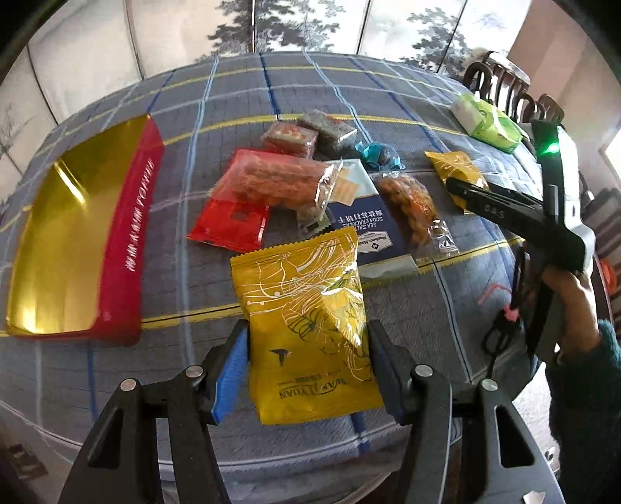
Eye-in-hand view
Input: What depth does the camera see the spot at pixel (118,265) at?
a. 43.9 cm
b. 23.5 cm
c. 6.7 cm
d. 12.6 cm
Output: d
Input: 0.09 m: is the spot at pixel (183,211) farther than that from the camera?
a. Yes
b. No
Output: a
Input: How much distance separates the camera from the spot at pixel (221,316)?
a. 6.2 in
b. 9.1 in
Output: a
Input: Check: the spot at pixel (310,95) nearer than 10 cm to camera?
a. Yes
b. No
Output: b
